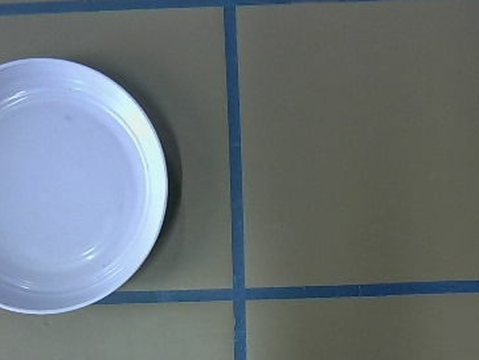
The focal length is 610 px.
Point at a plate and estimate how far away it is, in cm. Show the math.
Location: (43, 172)
Edge pixels: (40, 58), (40, 313)
Span in pixels = 313 − 58 = 255 px
Real span ≈ 19.8 cm
Distance = focal length × real span ÷ span in pixels = 610 × 19.8 ÷ 255 = 47.4 cm
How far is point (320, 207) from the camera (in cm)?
49.5
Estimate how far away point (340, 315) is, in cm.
49.6
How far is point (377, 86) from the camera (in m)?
0.49
